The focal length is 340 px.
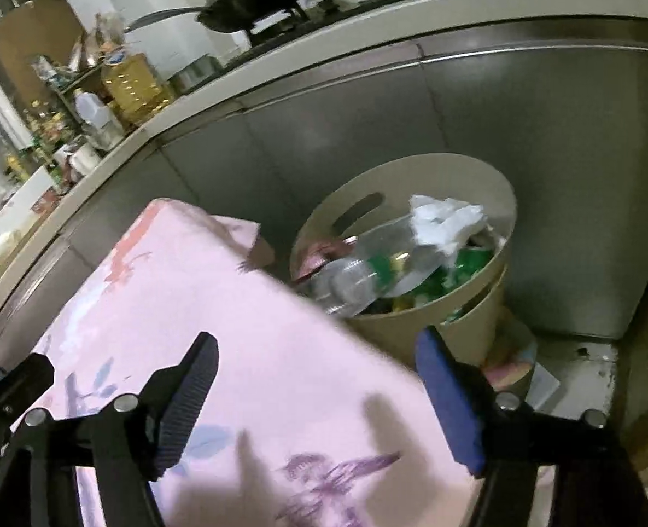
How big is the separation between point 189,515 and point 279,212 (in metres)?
0.677

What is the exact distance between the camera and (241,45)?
1.025 m

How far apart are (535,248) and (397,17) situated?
41.2 centimetres

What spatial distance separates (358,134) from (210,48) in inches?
34.31

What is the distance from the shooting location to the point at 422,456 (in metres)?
0.143

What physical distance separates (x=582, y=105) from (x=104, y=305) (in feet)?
2.205

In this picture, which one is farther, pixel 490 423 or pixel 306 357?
pixel 306 357

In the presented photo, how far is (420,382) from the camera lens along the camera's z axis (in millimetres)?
168

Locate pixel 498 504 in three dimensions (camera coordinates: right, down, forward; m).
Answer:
(0.034, 0.047, 0.047)

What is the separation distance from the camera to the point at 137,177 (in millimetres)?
782

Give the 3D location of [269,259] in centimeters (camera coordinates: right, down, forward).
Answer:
(-11.3, -0.8, 69.0)

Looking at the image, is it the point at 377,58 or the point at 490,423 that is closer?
the point at 490,423

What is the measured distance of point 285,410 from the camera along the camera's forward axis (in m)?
0.190

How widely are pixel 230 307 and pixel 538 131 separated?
41.8 centimetres

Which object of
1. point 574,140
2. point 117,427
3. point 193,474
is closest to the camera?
point 117,427

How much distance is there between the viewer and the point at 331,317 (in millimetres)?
217

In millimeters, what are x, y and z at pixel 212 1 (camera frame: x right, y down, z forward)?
(-236, -562, 533)

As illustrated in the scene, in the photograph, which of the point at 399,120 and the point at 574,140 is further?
the point at 399,120

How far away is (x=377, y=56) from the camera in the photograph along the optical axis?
38.7 cm

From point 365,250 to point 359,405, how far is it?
0.123 metres

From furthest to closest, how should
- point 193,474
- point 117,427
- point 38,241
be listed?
point 38,241 > point 193,474 > point 117,427

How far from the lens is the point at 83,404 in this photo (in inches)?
10.53

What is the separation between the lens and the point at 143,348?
284 mm
